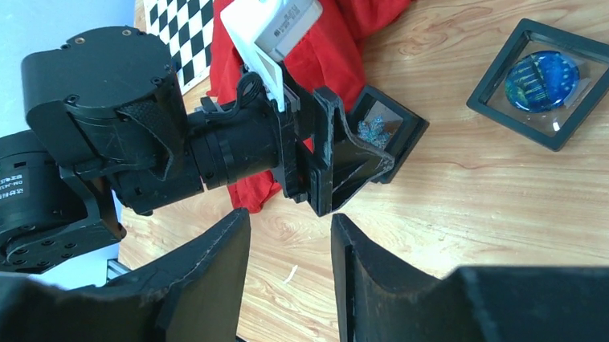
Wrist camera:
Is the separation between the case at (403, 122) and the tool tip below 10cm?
No.

